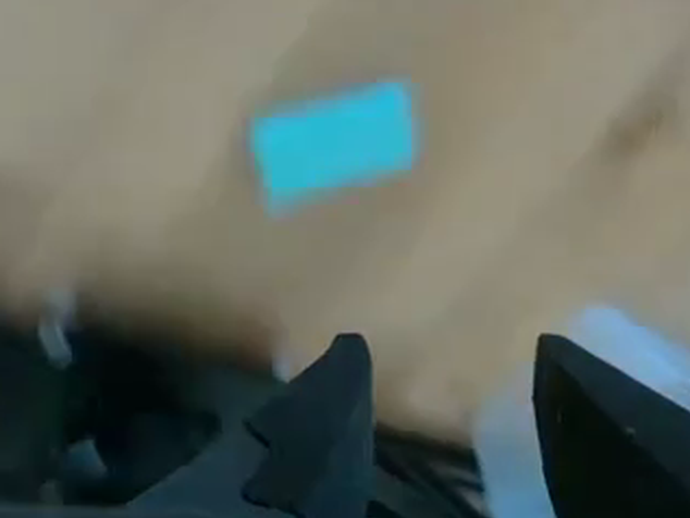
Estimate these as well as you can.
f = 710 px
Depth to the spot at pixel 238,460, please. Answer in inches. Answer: 2.6
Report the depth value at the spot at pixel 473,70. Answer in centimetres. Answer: 27.3
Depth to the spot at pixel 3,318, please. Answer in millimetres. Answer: 286
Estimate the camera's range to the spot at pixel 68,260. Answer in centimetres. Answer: 28.0
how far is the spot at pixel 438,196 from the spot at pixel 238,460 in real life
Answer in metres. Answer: 0.248
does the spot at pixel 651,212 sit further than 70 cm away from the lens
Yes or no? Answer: No
